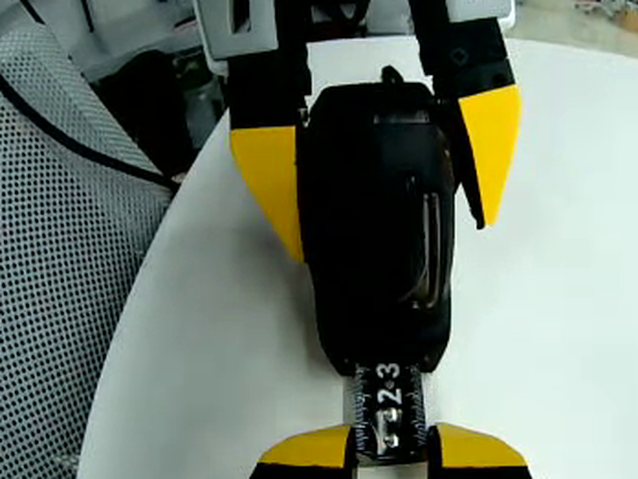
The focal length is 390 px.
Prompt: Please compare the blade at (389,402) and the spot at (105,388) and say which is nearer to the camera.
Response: The blade at (389,402).

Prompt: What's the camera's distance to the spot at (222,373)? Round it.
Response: 6 in.

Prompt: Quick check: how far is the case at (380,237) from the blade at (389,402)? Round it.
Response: 2 in.

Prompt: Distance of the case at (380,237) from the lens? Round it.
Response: 4 in.

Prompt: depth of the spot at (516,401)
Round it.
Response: 5 in.

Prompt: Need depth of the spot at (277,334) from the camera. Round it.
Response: 6 in.

